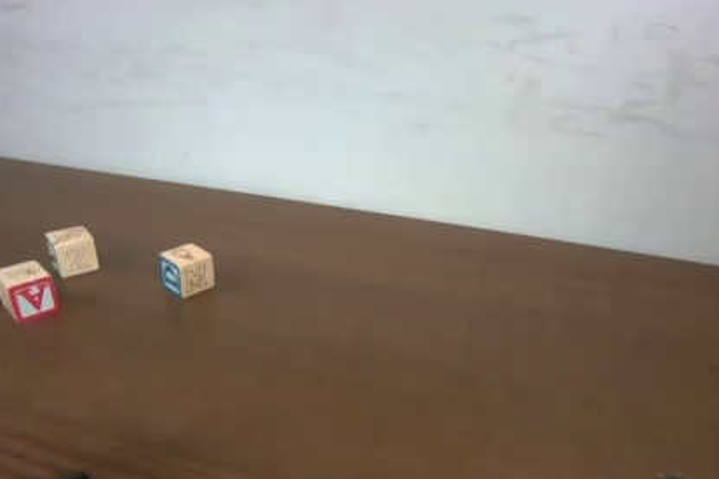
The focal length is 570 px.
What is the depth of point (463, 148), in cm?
58.7
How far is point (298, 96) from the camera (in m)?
0.594
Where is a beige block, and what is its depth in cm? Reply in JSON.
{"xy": [70, 242], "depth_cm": 45.4}
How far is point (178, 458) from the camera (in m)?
0.312
